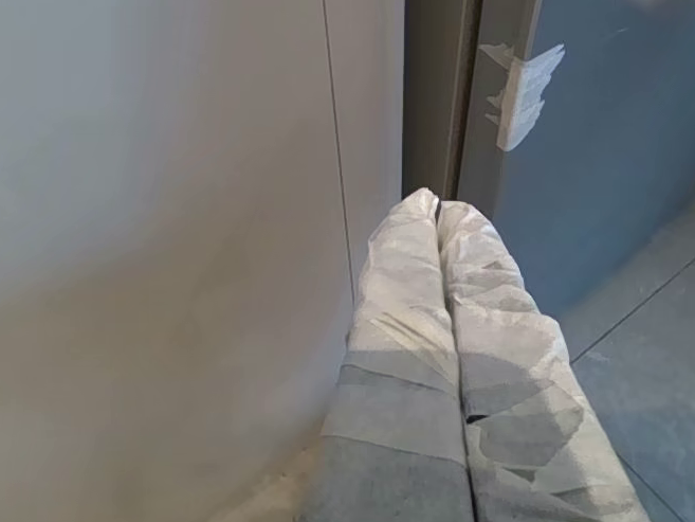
What's the distance to pixel (194, 340) from the camera position (inches)? Roughly is fine. Approximately 23 in
depth of pixel (220, 18)
Answer in inches. Roughly is fine. Approximately 15 in
What's the depth of pixel (373, 199) in this frame (inches)? Roughly is fine. Approximately 25 in
How long would a straight line from pixel (194, 340) to pixel (621, 380) be (inches)? Roughly is fine. Approximately 30 in
Please tell me the depth of pixel (617, 50) as seen from the camera. Answer in inches. Roughly is fine. Approximately 21 in
which of pixel (621, 380) and pixel (262, 403) does the camera see from farther away Pixel (621, 380)
